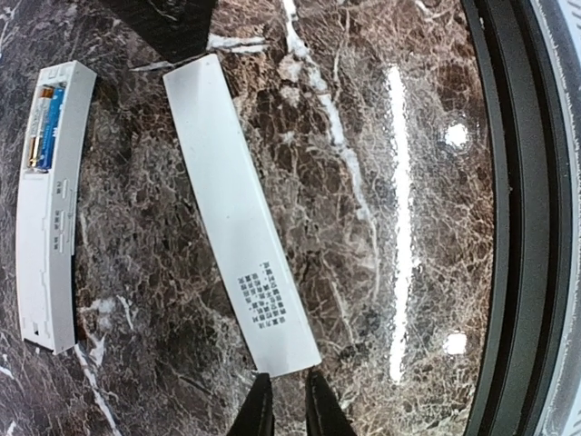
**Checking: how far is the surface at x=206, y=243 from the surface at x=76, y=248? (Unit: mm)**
76 mm

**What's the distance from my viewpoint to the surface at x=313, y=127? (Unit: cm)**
13.1 cm

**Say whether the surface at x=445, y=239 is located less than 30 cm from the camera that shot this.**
Yes

